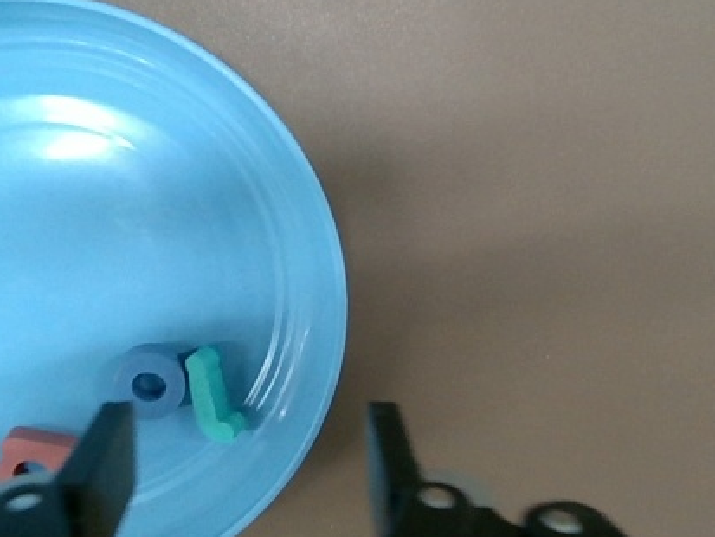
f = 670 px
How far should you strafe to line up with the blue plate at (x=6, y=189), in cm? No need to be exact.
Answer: Left by 8 cm
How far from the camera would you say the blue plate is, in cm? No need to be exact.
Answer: ~22 cm
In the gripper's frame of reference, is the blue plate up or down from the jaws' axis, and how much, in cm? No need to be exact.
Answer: Up by 5 cm
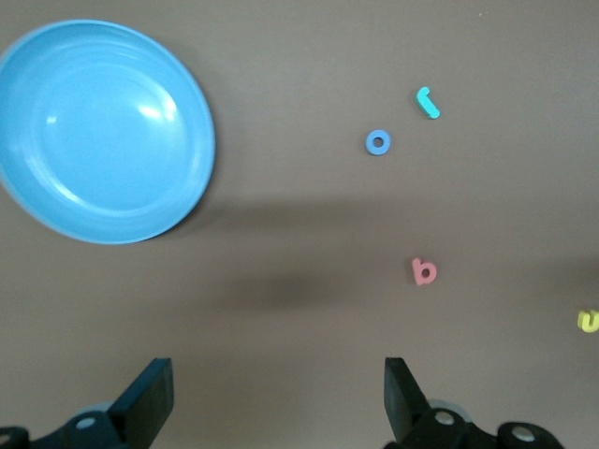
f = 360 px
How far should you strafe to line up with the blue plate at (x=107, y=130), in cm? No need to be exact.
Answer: Left by 18 cm
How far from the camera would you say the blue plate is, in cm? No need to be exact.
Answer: ~34 cm
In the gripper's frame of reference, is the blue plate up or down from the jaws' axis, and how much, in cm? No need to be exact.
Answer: Up by 14 cm
